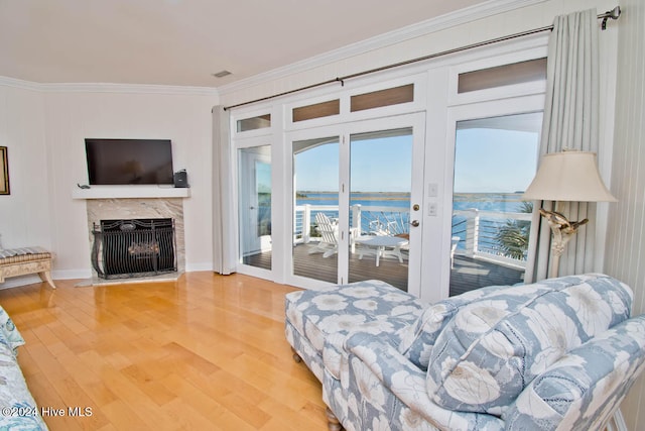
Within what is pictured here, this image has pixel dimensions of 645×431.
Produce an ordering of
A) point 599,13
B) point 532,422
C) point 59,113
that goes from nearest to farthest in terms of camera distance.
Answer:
point 532,422
point 599,13
point 59,113

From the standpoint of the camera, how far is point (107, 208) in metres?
4.28

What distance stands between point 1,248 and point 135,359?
3.21 meters

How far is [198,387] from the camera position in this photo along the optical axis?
190cm

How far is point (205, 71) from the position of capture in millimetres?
3793

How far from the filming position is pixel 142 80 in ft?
13.4

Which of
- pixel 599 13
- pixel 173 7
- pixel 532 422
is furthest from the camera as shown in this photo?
pixel 173 7

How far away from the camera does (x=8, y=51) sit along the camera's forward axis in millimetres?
3197

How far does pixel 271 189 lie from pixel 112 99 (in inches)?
103

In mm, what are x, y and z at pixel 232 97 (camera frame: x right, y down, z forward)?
(-1289, -1685, 4316)

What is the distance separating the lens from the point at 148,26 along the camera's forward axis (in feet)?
9.12

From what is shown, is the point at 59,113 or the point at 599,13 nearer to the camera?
the point at 599,13

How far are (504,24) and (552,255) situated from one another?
71.4 inches

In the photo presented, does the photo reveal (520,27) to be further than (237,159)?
No

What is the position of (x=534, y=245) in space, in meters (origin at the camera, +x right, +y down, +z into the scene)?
(1.54, 0.22, 2.19)

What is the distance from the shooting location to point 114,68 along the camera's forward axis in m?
3.68

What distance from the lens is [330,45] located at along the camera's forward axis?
3.15 m

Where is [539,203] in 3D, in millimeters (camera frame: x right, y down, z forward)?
(1570, -87, 2184)

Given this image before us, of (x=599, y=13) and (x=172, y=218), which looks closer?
(x=599, y=13)

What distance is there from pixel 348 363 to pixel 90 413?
1.50 metres

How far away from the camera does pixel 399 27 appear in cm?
279

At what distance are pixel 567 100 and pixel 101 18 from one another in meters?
3.77

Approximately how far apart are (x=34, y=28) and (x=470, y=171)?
164 inches
